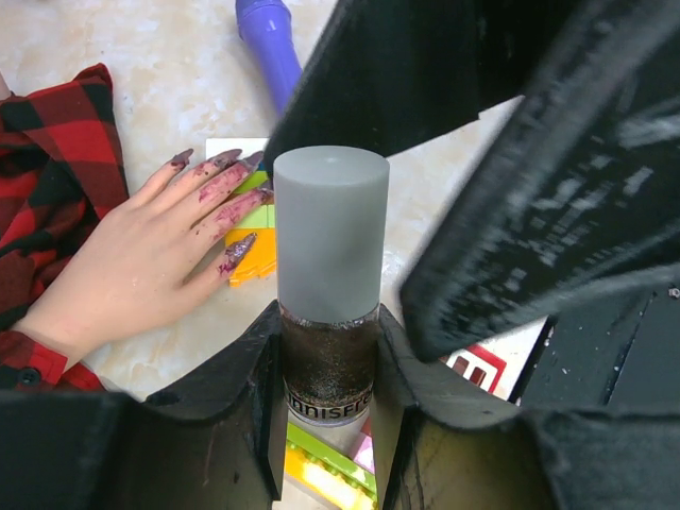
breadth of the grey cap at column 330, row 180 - 21 millimetres
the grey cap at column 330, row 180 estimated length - 37 millimetres
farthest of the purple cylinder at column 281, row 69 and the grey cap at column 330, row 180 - the purple cylinder
